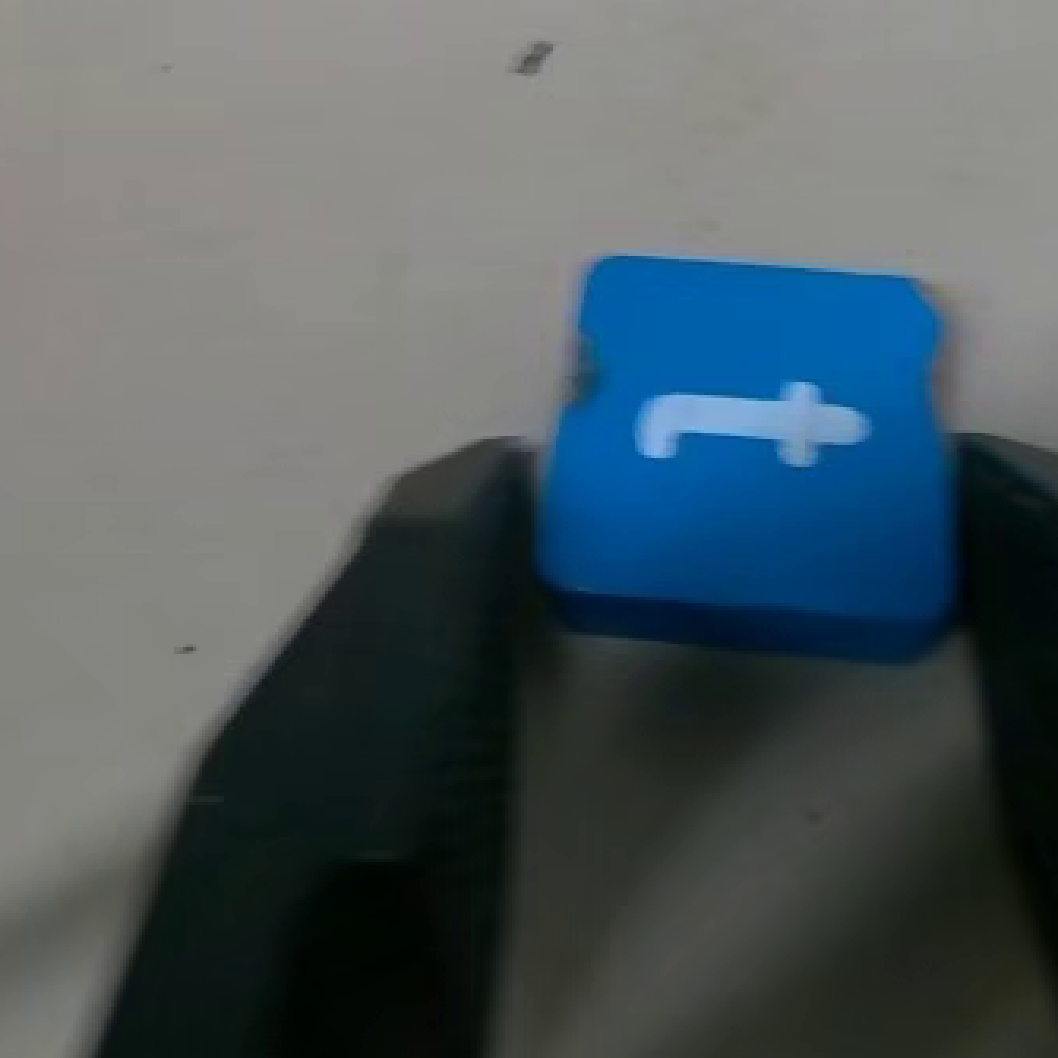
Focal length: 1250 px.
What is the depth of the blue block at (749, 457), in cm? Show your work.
True size ≈ 3.0 cm
Edges: (555, 441), (952, 474)
Apparent size = √((952 - 555)² + (474 - 441)²) = 398 px
Depth = focal length · true size / apparent size = 1250 · 3.0 / 398 = 9.4 cm
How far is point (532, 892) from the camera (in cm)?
9.0
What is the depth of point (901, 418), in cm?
9.6
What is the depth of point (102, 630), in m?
0.103
